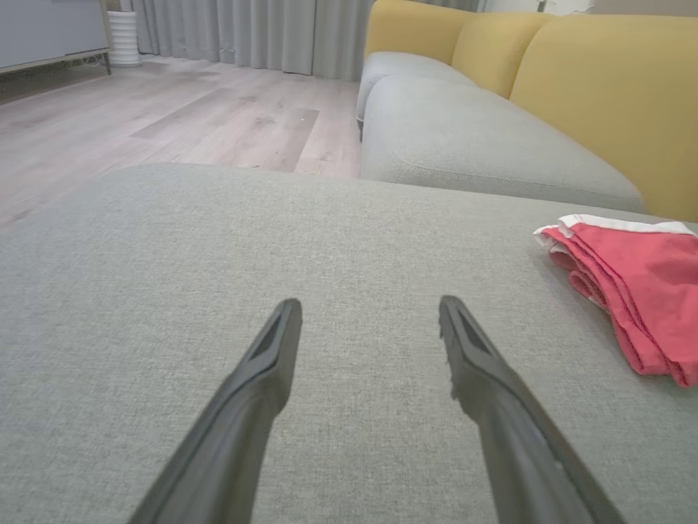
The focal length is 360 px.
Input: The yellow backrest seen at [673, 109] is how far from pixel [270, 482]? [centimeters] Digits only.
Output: 100.0
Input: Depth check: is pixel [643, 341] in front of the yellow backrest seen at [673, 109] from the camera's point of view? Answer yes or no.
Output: yes
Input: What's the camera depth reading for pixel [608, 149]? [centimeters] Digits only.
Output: 88.0
